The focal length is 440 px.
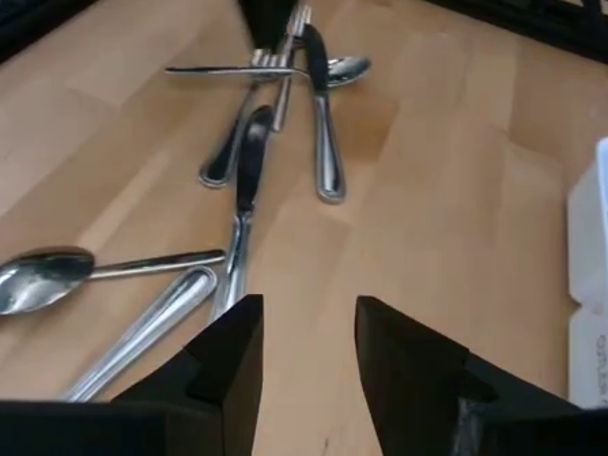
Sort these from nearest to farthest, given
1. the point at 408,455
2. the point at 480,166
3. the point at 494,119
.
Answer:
1. the point at 408,455
2. the point at 480,166
3. the point at 494,119

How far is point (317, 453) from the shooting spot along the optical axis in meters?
0.204

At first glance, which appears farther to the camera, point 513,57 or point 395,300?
point 513,57

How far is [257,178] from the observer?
0.969 ft

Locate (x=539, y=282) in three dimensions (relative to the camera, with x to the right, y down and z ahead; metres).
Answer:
(0.151, 0.036, 0.301)

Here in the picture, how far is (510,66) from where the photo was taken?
18.39 inches

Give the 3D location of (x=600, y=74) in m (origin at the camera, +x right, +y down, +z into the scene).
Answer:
(0.305, -0.159, 0.493)

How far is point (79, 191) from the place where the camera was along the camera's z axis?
260 millimetres

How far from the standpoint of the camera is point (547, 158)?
0.386 meters

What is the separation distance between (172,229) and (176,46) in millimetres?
194

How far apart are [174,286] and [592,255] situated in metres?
0.245

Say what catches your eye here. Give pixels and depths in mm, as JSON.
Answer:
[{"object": "slim silver knife", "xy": [241, 206], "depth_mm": 280}, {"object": "silver spoon", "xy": [40, 278], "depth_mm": 213}]

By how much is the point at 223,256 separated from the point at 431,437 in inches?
7.85

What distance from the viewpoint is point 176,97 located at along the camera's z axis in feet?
1.087

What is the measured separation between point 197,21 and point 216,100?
0.115m

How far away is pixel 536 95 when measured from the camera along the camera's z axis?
1.451 ft

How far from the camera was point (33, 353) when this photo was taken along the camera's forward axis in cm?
19.8

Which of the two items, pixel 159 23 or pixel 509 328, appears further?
pixel 159 23
